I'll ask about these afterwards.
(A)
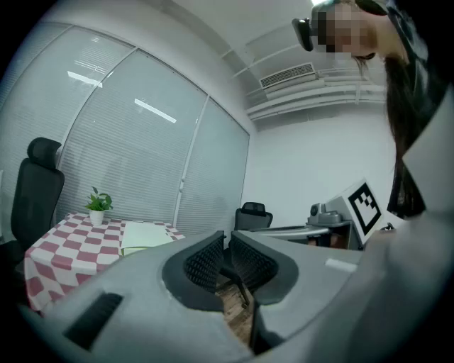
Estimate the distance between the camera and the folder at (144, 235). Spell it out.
Forty-three centimetres.
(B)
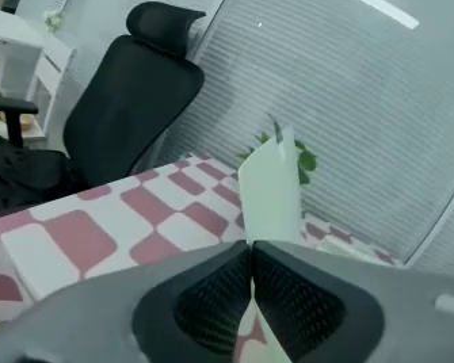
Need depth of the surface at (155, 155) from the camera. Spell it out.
Eighty-two centimetres.
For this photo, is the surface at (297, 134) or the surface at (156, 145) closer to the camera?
The surface at (297, 134).
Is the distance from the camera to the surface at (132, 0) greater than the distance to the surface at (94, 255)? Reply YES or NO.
YES.
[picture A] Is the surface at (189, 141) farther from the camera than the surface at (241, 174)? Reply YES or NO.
NO.
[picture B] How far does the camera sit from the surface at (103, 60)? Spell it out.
Sixty-eight centimetres.
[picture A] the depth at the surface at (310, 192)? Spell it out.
One hundred thirty-six centimetres.
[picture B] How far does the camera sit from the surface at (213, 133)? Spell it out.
Seventy-two centimetres.
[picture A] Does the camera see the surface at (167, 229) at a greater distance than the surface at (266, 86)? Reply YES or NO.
NO.
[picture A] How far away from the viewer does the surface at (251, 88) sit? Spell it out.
Two hundred three centimetres.
